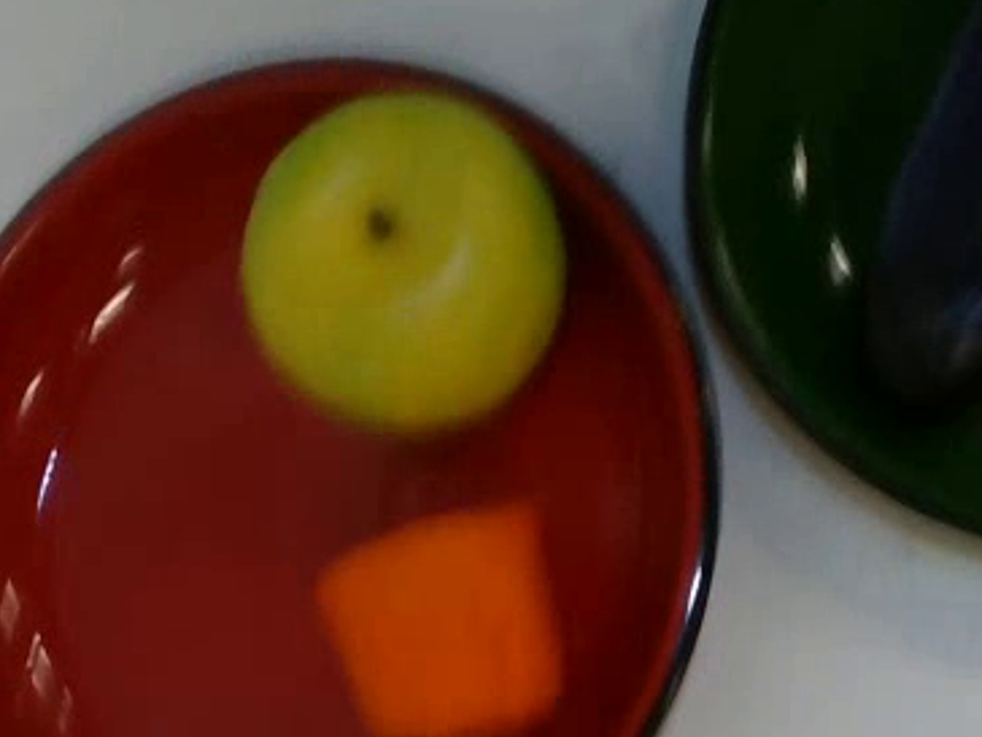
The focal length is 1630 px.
How much is the distance from the apple at x=400, y=260 to the orange block at x=443, y=630, in cm? Roughly is fine.
=> 9
Before the grasp: does the apple fit within a 10 cm grip aperture? Yes or no?
=> yes
Camera-to-red plate range, in cm? Roughly is fine.
=> 49
How far into the scene is the orange block, counting from the camera, in cm? Roughly is fine.
=> 40
